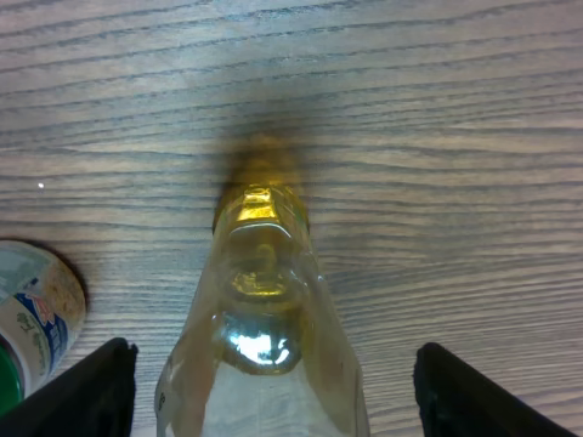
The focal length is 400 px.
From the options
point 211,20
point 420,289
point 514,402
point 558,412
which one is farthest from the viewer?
point 558,412

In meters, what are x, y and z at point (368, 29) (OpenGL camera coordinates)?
(0.033, 0.082, -0.171)

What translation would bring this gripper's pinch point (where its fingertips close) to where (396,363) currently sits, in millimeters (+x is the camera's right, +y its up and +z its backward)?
(62, -49, -131)

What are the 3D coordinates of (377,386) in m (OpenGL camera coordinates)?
(0.050, -0.098, -0.230)

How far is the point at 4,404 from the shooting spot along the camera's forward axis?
5.18 inches

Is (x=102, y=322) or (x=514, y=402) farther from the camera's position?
(x=102, y=322)

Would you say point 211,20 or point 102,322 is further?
point 102,322

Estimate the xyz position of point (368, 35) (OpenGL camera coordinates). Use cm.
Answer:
(3.4, 8.0, -17.2)

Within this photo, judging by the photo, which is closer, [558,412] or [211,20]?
[211,20]

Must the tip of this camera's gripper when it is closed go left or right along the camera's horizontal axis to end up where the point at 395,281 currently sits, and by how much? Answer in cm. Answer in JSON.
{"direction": "right", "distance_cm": 5.7}

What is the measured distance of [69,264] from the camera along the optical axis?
19.3 centimetres

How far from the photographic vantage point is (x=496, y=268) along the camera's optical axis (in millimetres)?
212

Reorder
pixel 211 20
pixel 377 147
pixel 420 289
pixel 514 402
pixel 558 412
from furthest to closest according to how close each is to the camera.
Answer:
1. pixel 558 412
2. pixel 420 289
3. pixel 377 147
4. pixel 211 20
5. pixel 514 402

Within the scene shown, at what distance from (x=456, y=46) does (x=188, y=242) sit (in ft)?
0.504

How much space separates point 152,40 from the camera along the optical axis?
6.51 inches

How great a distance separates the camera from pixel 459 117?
18.6cm

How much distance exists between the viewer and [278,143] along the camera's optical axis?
18.3cm

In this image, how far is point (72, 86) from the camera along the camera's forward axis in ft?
0.552

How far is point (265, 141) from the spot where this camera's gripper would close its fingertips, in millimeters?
112

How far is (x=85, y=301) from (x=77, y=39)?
12.5cm

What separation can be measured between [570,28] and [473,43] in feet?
0.147

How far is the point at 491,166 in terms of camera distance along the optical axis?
0.637 ft

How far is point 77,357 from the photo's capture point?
8.27 inches

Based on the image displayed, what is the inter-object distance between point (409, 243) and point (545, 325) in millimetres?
100

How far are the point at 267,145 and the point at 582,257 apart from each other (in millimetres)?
180

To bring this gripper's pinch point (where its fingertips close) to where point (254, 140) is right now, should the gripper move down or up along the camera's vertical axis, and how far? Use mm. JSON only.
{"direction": "up", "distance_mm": 70}

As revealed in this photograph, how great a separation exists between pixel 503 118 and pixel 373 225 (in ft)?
0.260
